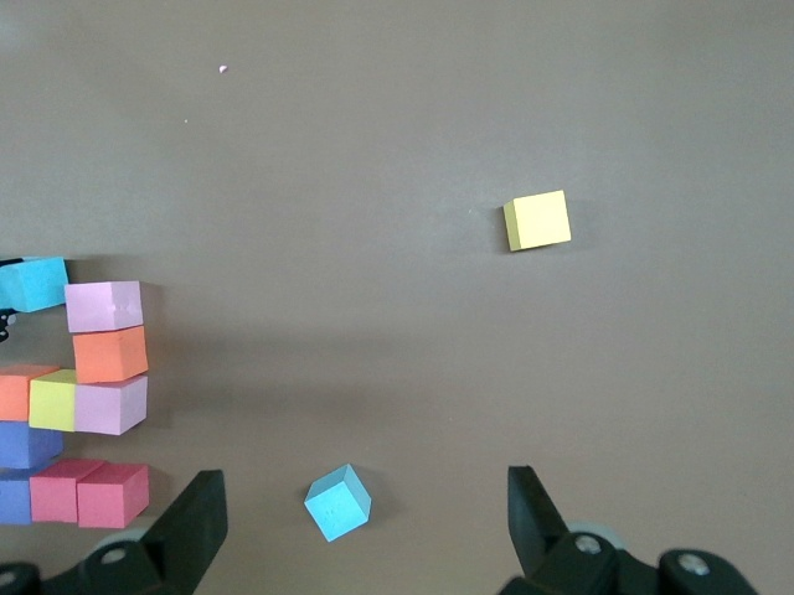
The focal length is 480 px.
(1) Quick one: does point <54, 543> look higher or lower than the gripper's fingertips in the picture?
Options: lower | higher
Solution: lower
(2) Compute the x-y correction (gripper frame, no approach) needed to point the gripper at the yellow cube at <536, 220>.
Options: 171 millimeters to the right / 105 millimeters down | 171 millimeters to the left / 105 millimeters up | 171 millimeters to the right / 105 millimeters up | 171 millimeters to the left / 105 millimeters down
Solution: 171 millimeters to the right / 105 millimeters up
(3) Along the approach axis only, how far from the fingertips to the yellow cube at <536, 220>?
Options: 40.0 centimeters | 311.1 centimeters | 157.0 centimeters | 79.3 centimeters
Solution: 40.0 centimeters
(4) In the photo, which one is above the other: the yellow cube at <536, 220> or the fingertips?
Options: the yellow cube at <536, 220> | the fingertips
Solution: the yellow cube at <536, 220>
